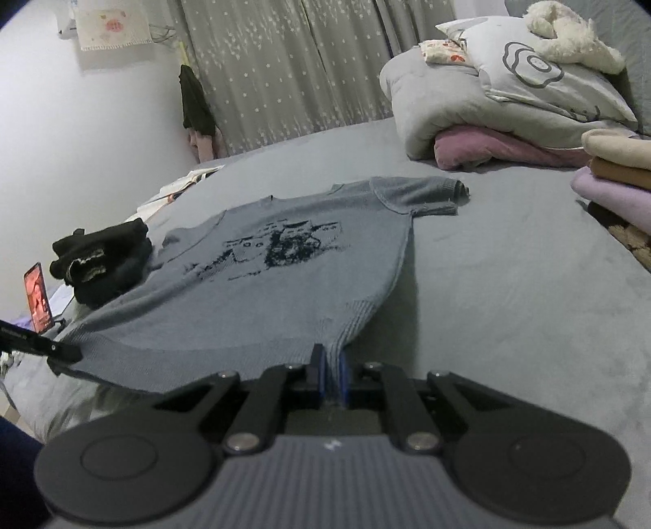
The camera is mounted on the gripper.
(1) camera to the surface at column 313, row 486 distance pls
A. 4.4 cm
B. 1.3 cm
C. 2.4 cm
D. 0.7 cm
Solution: A
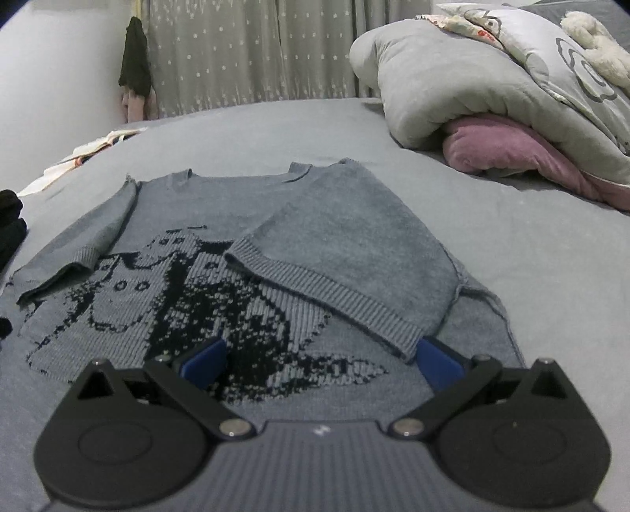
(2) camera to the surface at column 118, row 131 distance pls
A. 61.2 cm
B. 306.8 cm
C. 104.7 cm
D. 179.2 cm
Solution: C
